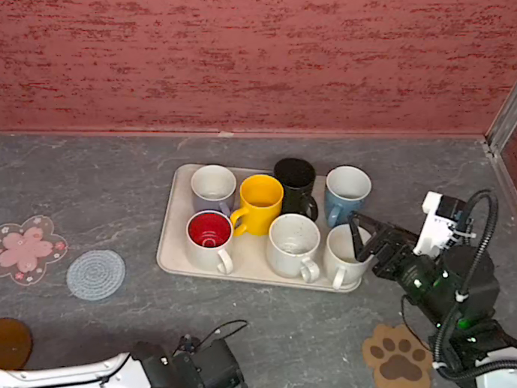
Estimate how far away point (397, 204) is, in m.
1.121
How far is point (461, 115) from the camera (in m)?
1.228
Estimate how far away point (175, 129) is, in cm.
127.2
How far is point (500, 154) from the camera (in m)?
1.270
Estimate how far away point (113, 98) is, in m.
1.193
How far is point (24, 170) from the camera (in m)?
1.187
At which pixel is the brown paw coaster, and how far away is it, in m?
(399, 360), 0.898 m
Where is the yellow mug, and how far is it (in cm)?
(262, 194), 105.6 cm
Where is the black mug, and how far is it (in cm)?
(296, 175), 105.4 cm
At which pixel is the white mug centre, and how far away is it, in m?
(293, 242), 1.026 m
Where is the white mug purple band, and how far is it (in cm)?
(212, 187), 109.5 cm
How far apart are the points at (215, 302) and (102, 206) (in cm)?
31.8
